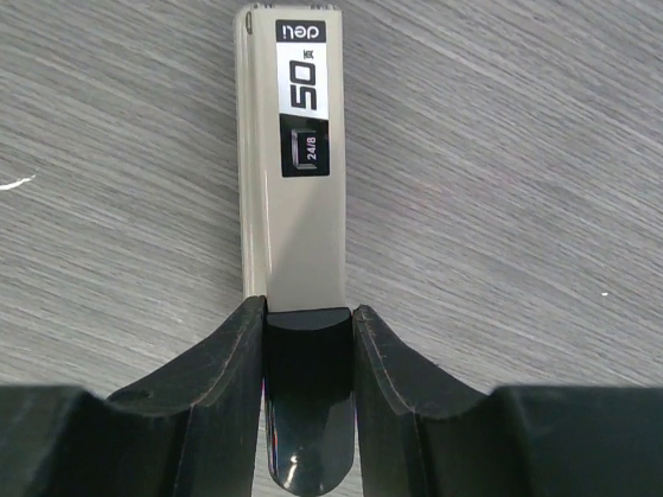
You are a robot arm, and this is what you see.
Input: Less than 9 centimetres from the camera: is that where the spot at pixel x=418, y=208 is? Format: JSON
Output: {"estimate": false}
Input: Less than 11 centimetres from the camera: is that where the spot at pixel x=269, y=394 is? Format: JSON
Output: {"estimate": false}
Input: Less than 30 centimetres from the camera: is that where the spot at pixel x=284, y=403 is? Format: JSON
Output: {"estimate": true}
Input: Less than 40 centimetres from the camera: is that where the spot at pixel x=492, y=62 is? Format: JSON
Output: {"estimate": true}
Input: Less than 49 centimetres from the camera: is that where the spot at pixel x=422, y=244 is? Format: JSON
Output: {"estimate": true}
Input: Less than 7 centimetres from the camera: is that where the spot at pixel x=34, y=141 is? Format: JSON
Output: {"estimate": false}
